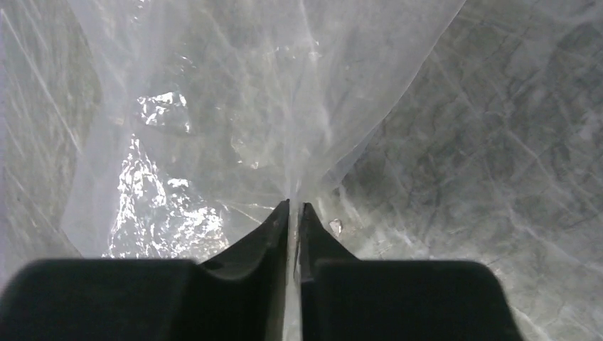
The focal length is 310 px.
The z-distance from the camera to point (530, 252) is 5 in.
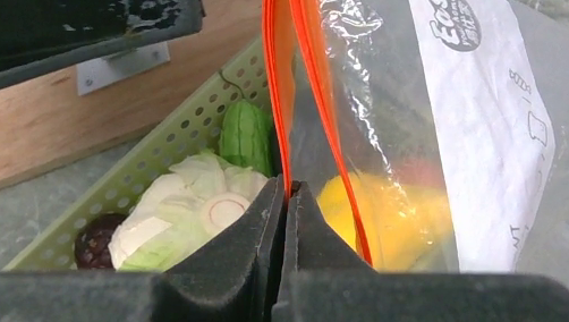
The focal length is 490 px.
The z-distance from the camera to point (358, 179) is 5 in.
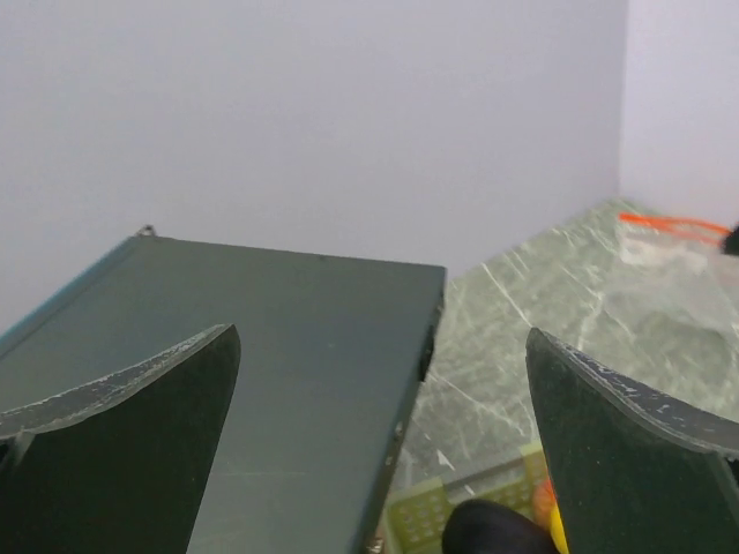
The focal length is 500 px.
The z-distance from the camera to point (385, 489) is 10 in.
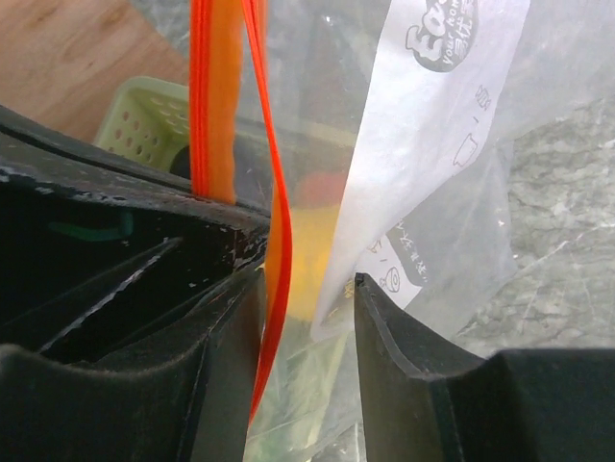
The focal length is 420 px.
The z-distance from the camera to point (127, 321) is 4 in.
